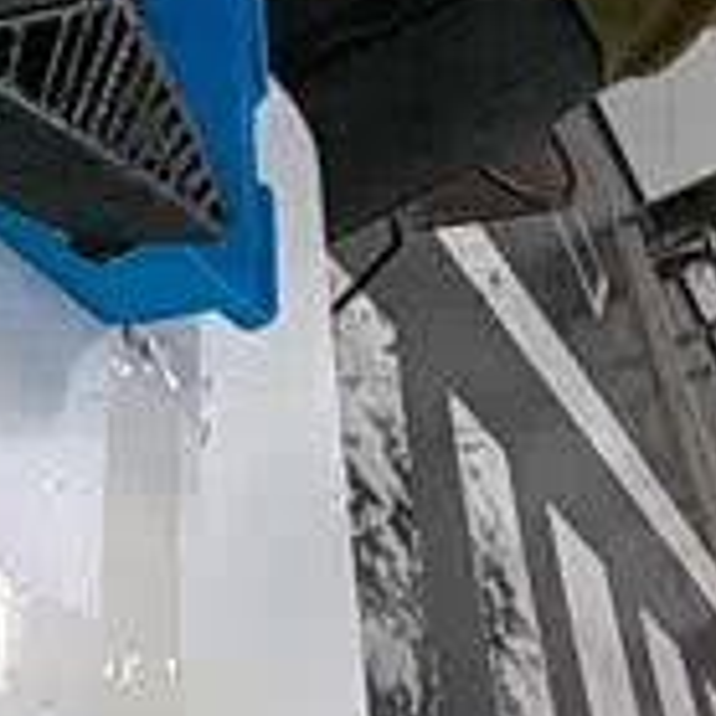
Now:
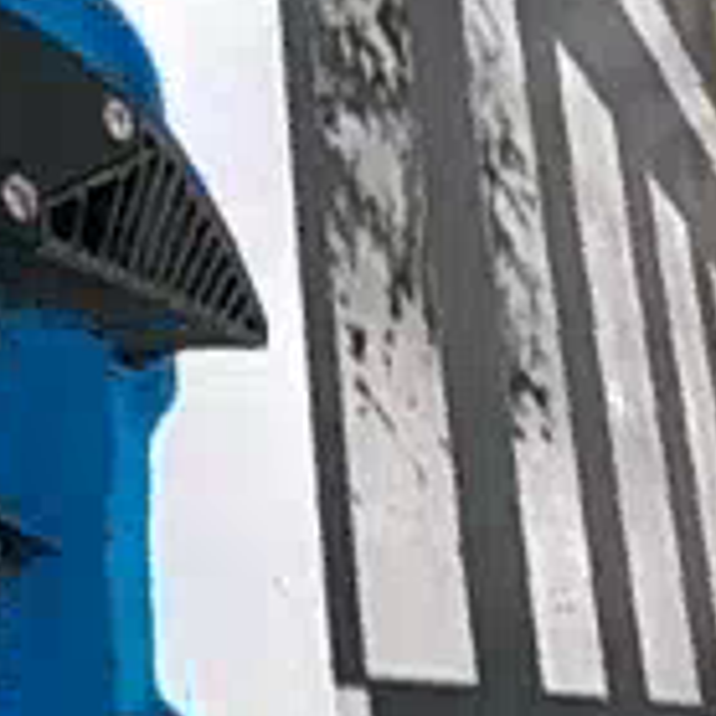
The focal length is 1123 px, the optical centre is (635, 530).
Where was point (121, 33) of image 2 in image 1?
out of view
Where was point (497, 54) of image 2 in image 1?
[496, 530]
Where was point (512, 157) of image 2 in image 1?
[515, 622]
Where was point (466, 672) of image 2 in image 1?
out of view
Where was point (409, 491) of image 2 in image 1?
out of view
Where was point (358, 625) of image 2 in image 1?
out of view
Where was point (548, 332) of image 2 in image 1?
out of view
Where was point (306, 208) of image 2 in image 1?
out of view
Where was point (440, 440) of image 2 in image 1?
out of view
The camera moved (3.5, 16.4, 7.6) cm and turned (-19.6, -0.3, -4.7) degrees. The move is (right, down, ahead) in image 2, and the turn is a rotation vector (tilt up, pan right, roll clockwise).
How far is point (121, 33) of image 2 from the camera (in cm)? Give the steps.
Match in image 1: out of view, so can't triangulate
Depth by eye ≈ 32.2 cm
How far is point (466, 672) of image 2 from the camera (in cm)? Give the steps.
Match in image 1: out of view, so can't triangulate
Depth by eye ≈ 224.0 cm
